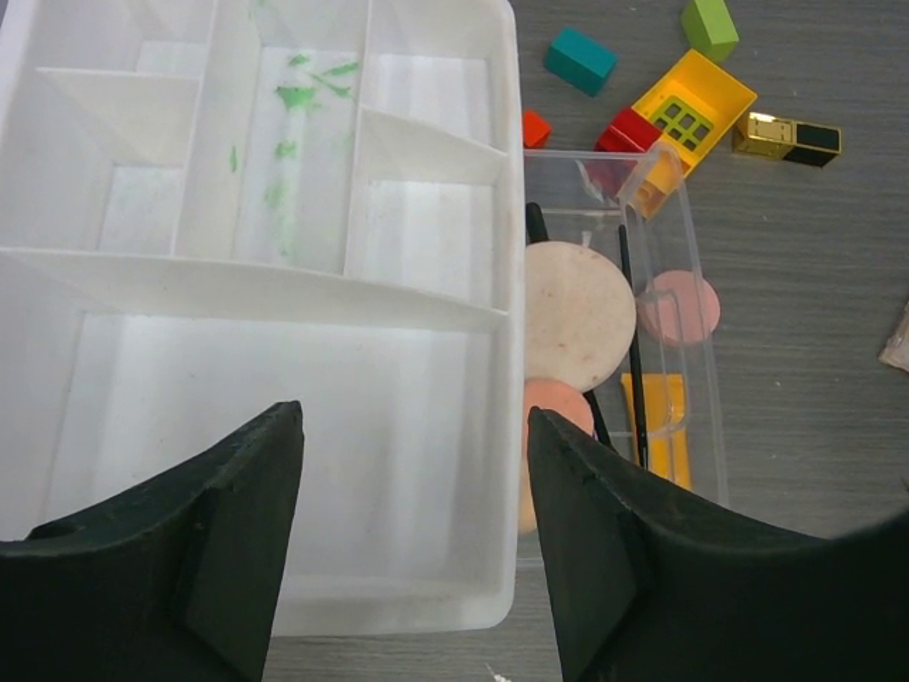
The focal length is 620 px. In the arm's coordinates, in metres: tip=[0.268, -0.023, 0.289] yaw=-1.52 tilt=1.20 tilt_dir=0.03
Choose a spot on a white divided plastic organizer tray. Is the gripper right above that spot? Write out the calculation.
White divided plastic organizer tray: pixel (233, 245)
Spot straight below the gripper: (407, 460)
Error right in the picture ≈ -0.068 m
Error up in the picture ≈ 0.083 m
Picture right, in the arm's axes = (cos(yaw), sin(yaw)) = (cos(-1.52), sin(-1.52)) = (0.051, -0.999)
Picture up, in the arm's axes = (-sin(yaw), cos(yaw)) = (0.999, 0.051)
Move = error right * picture right + error up * picture up = -0.068 * (0.051, -0.999) + 0.083 * (0.999, 0.051) = (0.079, 0.072) m
New position = tip + move = (0.268, -0.023) + (0.079, 0.072) = (0.347, 0.049) m
Length of the move = sqrt(0.079^2 + 0.072^2) = 0.107 m
Lined up (within 0.02 m)? 0.107 >= 0.02, so no
